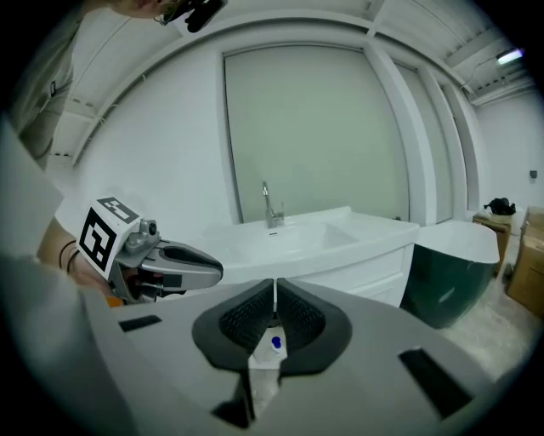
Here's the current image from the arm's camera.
The straight-line distance between the sink at x=314, y=238 and the surface at x=334, y=157 is 25.4 in.
Between the sink at x=314, y=238 and the surface at x=302, y=273, the one that lies farther from the camera is the sink at x=314, y=238.
Measured from the camera, the surface at x=240, y=209 is 37.0 in away.
The distance from the surface at x=302, y=187 to the surface at x=255, y=169 is 14.5 in.
distance from the surface at x=295, y=275 to the surface at x=254, y=183 is roughly 29.5 in
The distance from the camera to the surface at x=334, y=157 comes out to 34.3 in.
The picture puts the surface at x=302, y=187 at a depth of 35.9 in.
Measured from the camera, the surface at x=255, y=169 is 35.4 in away.
